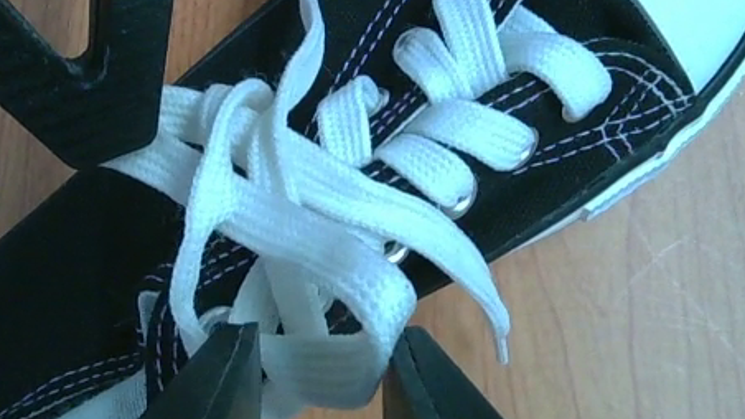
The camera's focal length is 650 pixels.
### which way to slide the shoe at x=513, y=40 so it lines up with the gripper, left or right in the photo?
left

### what vertical direction in the picture gets the gripper closer to the shoe, down or up?
up

